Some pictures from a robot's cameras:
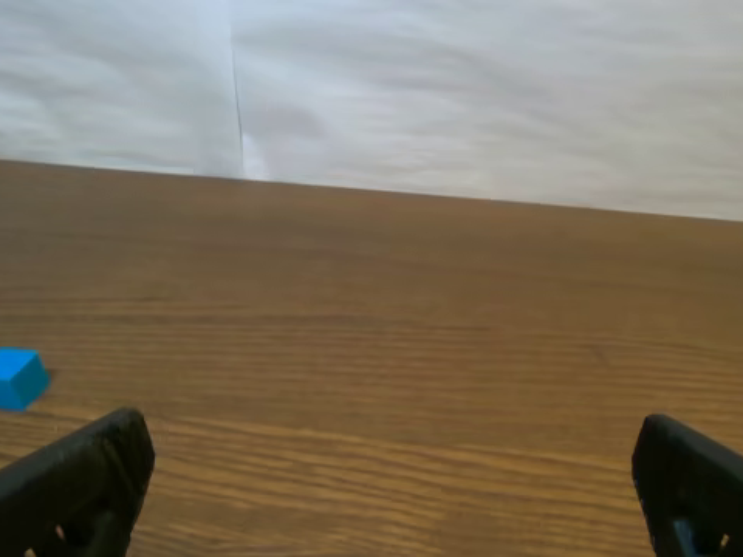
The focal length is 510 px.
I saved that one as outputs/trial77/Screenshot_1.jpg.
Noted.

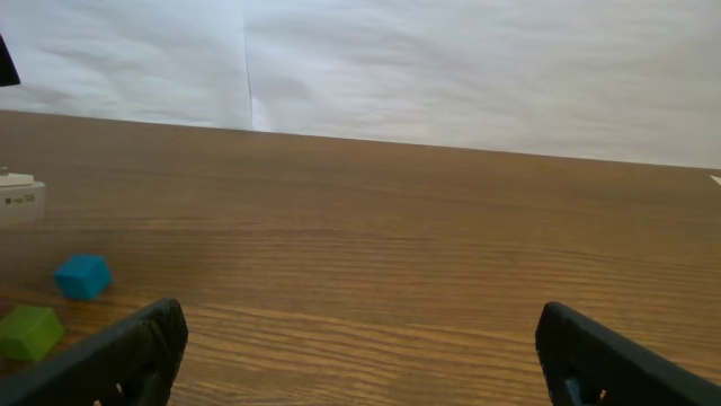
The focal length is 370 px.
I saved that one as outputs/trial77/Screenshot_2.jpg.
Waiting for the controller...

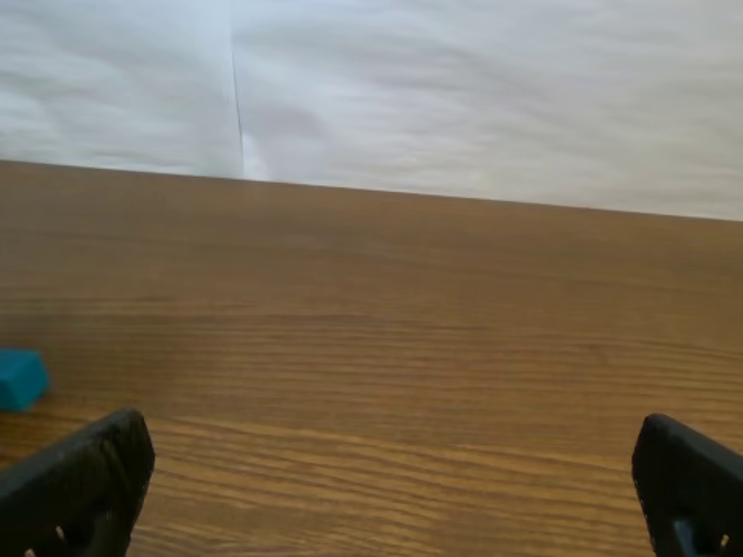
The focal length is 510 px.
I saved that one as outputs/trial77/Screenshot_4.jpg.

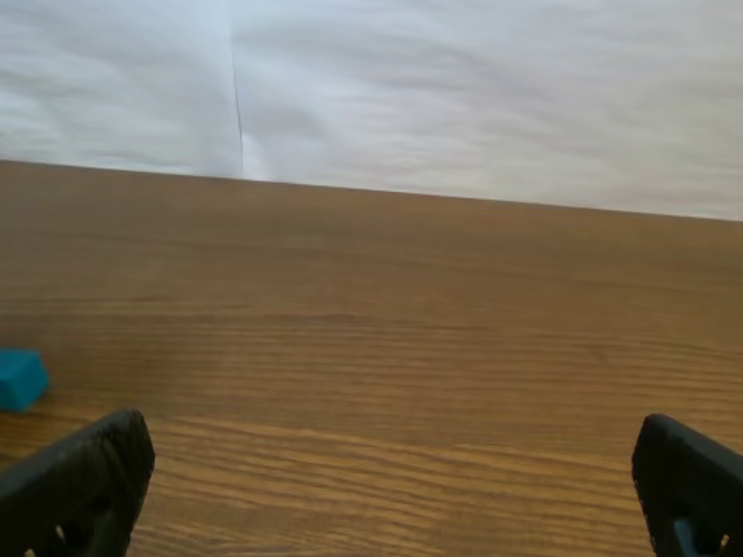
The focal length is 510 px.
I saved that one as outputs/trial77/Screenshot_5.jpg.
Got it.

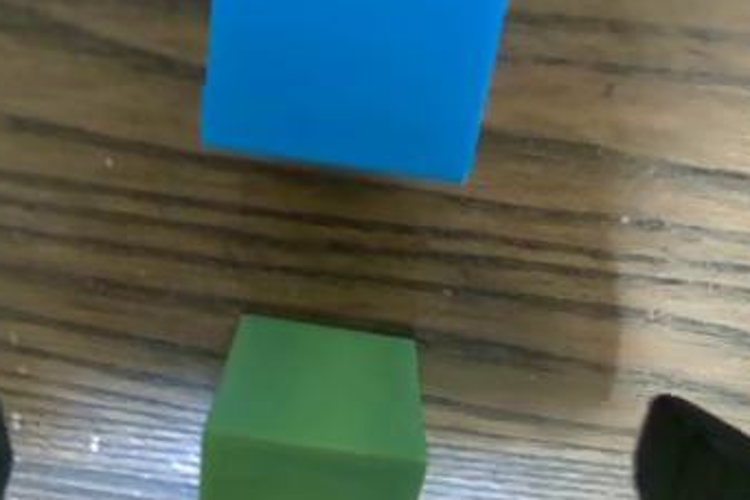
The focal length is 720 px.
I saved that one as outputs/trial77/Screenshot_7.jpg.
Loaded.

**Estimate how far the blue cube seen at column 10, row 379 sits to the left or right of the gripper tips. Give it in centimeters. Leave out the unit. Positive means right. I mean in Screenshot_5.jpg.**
-23

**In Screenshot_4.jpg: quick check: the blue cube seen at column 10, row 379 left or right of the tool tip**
left

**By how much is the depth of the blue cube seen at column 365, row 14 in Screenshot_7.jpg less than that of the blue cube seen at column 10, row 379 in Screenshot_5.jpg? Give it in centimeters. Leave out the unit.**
24

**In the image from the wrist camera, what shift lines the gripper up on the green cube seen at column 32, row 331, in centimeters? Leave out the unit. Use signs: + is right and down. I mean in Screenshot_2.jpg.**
(-23, +12)

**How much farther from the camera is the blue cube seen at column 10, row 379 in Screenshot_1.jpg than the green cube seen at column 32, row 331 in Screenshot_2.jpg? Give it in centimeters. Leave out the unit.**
5

